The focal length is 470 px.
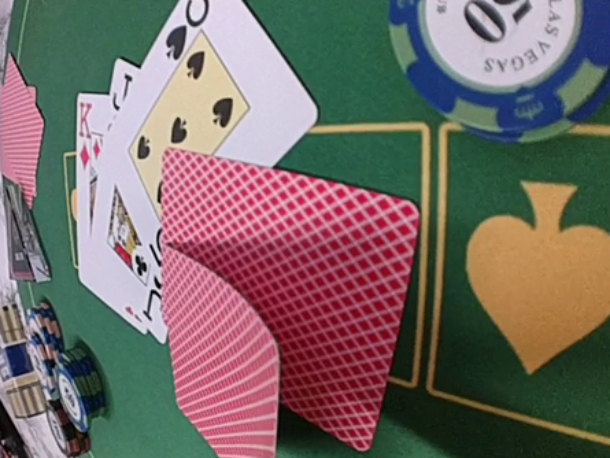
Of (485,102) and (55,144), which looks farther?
(55,144)

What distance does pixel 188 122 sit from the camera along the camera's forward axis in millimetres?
134

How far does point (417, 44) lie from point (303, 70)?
0.035 m

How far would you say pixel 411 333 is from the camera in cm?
9.6

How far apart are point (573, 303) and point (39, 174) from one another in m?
0.253

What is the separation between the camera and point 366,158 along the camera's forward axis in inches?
3.85

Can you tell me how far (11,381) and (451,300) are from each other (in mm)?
351

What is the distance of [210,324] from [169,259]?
0.096 ft

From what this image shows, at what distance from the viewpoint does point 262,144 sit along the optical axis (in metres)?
0.116

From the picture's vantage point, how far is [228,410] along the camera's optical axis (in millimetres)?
129

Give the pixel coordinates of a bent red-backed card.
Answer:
(229,369)

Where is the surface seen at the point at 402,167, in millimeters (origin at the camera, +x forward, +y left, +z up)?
(93, -19, 12)

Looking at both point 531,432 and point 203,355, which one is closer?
point 531,432

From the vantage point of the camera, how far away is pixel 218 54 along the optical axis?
0.399 feet

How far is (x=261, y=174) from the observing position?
0.118m

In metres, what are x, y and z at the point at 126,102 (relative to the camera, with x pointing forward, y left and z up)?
(0.156, 0.062, 0.046)

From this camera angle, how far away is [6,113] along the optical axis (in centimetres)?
26.4

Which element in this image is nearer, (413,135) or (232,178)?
(413,135)
